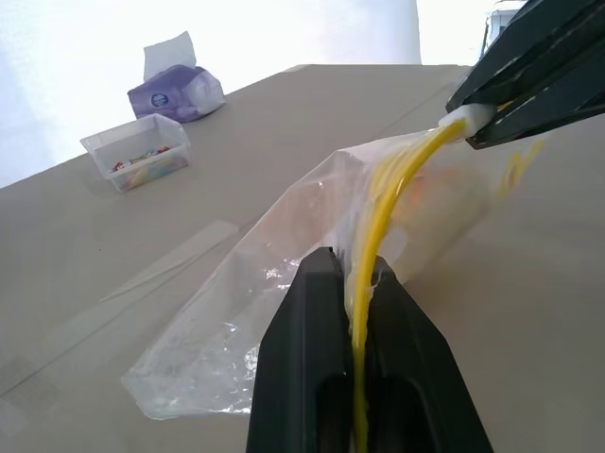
1. Give an estimate of the distance between the spot at pixel (x=361, y=310) and the small white slider near (x=465, y=117). Roughly is fine. Use a full sentence.
In the real scene, the spot at pixel (x=361, y=310) and the small white slider near (x=465, y=117) are separated by 49 mm, point to point.
2. I'd like to know how much farther the small white slider near (x=465, y=117) is than the spot at pixel (x=388, y=353) from where the camera is. Roughly is fine. Use a full sentence.
The front-to-back separation from the spot at pixel (x=388, y=353) back to the small white slider near (x=465, y=117) is 21 mm.
3. I need to know which of the spot at pixel (x=153, y=238) and the spot at pixel (x=455, y=111) is farther from the camera. Use a full sentence.
Seen from the camera, of the spot at pixel (x=153, y=238) and the spot at pixel (x=455, y=111) the further one is the spot at pixel (x=153, y=238).
4. distance the spot at pixel (x=458, y=387) and the spot at pixel (x=455, y=111)
Roughly is fine. Use a full sentence.
A straight line from the spot at pixel (x=458, y=387) to the spot at pixel (x=455, y=111) would be 57 mm long.
5. what is distance between the spot at pixel (x=388, y=353) and the spot at pixel (x=543, y=131)
Roughly is fine. Use a full sentence.
The spot at pixel (x=543, y=131) lies at a distance from the spot at pixel (x=388, y=353) of about 61 mm.
